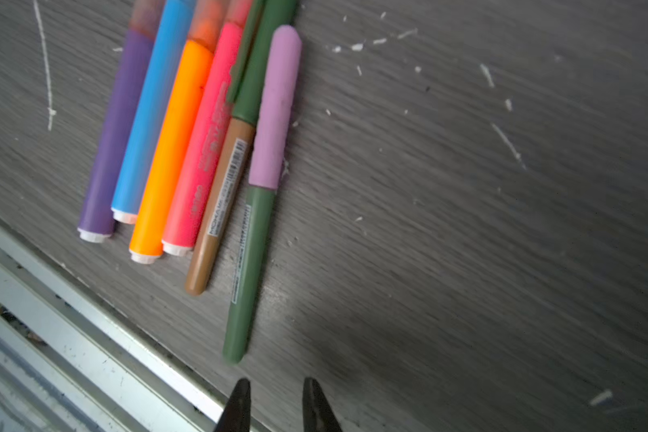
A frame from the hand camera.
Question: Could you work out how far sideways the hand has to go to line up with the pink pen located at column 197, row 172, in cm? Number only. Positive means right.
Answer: -3.9

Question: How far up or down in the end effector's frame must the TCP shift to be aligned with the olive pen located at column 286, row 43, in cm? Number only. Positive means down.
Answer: -10.3

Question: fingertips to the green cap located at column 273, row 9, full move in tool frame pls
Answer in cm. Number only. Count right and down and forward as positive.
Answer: -0.6, -11.5, 7.3

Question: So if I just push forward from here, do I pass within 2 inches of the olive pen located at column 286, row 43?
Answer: No.

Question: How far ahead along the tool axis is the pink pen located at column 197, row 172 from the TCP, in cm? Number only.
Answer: 5.6

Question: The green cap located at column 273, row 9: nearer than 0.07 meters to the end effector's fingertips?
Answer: No.

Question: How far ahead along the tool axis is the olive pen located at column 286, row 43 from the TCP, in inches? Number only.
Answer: 2.5

